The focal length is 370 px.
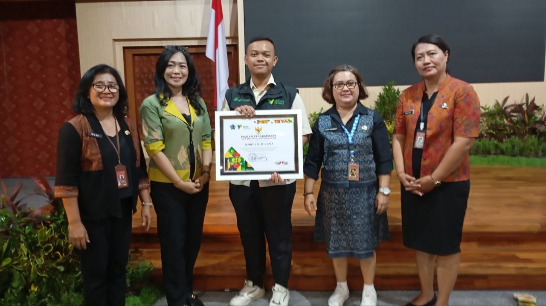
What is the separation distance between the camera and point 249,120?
6.26ft

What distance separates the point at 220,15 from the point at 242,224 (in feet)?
11.5

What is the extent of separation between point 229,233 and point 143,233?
627 millimetres

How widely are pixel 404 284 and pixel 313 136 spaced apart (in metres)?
1.19

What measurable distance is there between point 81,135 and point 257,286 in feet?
4.33

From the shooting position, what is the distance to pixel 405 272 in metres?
2.39

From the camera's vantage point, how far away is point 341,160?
6.38 feet

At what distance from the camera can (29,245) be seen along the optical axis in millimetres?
2031

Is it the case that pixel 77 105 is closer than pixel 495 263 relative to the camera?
Yes

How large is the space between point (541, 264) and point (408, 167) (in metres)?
1.30

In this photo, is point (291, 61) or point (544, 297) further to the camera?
point (291, 61)

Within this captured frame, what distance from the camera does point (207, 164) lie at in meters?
2.00

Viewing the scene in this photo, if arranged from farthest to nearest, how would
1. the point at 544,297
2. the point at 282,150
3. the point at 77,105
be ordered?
1. the point at 544,297
2. the point at 282,150
3. the point at 77,105

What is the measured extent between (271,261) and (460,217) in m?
1.04

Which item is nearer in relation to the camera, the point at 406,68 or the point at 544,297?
the point at 544,297

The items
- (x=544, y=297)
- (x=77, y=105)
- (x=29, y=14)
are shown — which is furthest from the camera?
(x=29, y=14)

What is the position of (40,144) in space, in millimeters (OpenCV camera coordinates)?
(-3383, -121, 5316)

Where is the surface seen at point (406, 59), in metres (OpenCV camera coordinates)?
(1.89, -1.32, 5.18)

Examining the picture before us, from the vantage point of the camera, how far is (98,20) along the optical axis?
505 centimetres

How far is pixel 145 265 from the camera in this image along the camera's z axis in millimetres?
2342

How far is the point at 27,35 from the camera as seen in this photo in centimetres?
508

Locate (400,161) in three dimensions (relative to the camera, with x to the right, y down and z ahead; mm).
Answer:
(696, 48, 1992)

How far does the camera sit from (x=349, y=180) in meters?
1.95
